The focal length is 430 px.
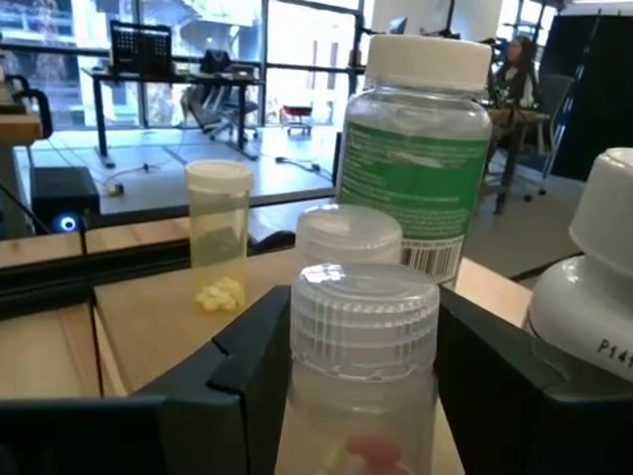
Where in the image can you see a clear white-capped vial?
(361, 356)

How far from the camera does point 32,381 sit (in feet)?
1.08

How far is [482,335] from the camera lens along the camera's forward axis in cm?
7.7

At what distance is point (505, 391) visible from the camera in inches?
2.72

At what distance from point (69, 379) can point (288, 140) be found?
182.98 inches

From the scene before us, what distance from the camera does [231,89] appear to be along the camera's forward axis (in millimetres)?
4433

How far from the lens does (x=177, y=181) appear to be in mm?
3358

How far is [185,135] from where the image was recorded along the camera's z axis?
4736 millimetres

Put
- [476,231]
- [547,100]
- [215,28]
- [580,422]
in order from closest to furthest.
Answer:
[580,422], [476,231], [547,100], [215,28]

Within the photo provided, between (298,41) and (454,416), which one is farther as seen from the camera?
(298,41)

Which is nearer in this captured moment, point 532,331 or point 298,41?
point 532,331

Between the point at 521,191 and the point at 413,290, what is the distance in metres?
4.04

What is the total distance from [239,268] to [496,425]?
0.407 feet

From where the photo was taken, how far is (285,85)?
4769 millimetres

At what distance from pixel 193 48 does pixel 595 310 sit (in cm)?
473.4

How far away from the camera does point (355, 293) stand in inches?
3.58

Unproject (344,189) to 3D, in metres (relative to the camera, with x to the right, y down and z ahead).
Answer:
(0.012, -0.021, 0.186)

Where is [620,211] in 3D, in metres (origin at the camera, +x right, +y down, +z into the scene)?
(0.055, -0.005, 0.074)
